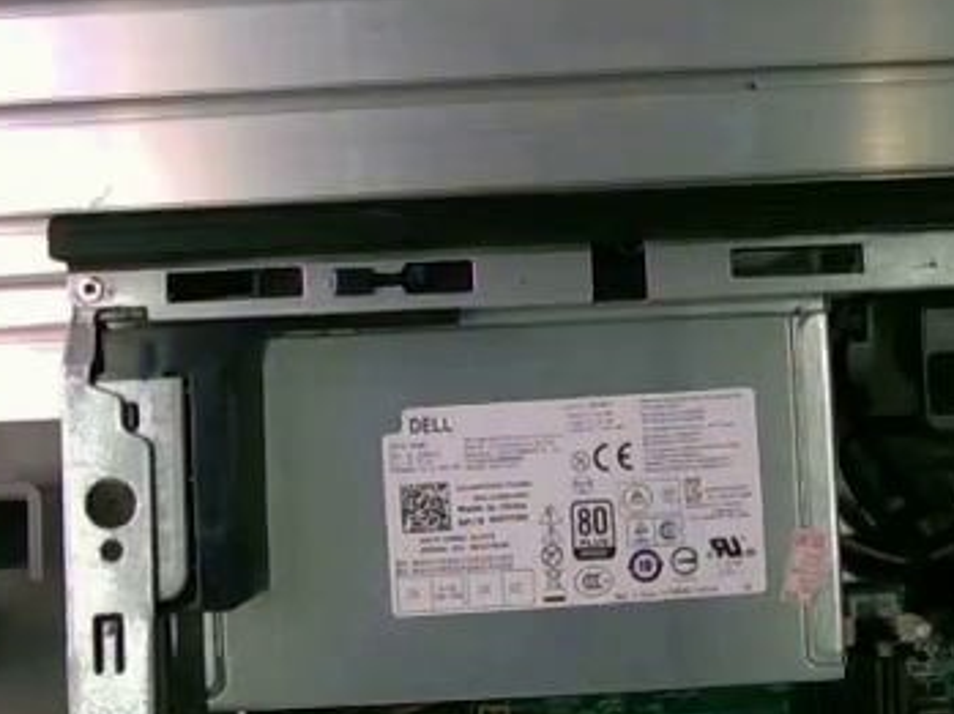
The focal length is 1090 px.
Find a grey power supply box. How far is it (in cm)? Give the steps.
Position in the image: (561, 501)
Endpoints: (267, 518), (833, 492)
Size in the image = √((833 - 267)² + (518 - 492)²) = 567 px
Physical size ≈ 11.6 cm
Depth = focal length × physical size / size in the image = 1090 × 11.6 / 567 = 22.3 cm
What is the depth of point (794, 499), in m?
0.223
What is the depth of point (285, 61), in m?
0.383
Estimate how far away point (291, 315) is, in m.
0.213
